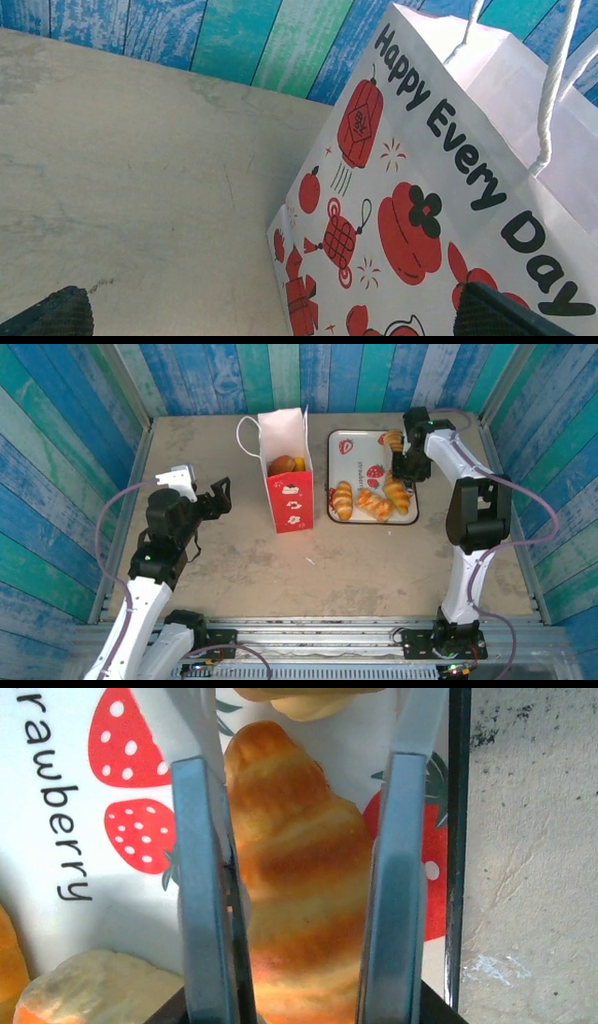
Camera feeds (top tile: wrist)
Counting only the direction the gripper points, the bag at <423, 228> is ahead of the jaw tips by 11 cm.
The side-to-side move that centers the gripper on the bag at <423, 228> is 8 cm to the right.
